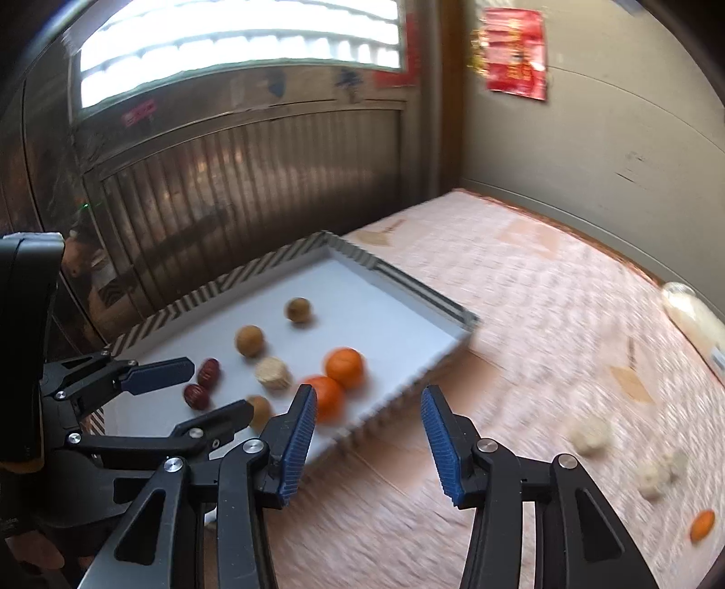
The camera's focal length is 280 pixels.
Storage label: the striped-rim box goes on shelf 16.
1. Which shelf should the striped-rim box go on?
It should go on shelf 16.
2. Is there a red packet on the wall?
Yes, there is.
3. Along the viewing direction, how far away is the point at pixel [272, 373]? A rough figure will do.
about 21 centimetres
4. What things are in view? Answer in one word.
Fruit
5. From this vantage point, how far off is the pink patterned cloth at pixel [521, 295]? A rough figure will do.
about 29 centimetres
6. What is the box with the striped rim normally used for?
Holding and storing things
